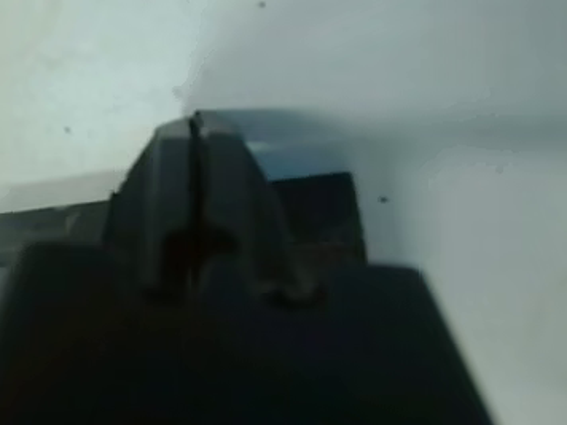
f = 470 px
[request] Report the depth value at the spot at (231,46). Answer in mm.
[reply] 101 mm.
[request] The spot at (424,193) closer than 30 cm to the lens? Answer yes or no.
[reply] yes
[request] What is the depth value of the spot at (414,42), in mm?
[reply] About 100 mm from the camera.
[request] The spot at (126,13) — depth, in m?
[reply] Looks like 0.097 m.
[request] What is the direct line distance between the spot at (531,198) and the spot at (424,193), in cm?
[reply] It comes to 2.3 cm.
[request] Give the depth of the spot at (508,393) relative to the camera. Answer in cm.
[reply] About 16.0 cm.
